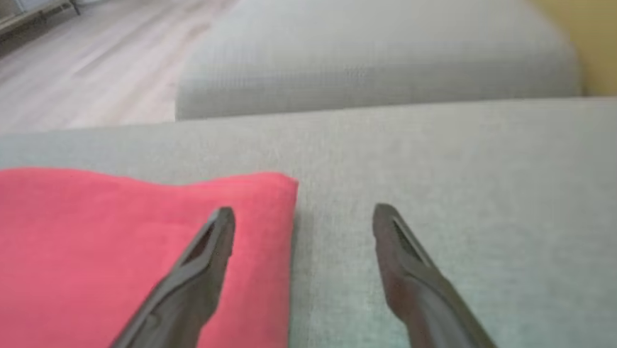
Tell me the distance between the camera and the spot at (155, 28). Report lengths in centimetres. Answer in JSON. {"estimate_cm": 193.4}
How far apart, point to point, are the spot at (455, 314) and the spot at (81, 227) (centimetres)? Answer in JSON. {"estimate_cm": 15.1}
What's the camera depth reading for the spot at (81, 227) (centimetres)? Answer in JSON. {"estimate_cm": 14.8}
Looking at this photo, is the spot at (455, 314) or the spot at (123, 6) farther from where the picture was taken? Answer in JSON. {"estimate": "spot at (123, 6)"}
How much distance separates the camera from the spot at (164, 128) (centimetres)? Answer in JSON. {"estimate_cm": 30.9}
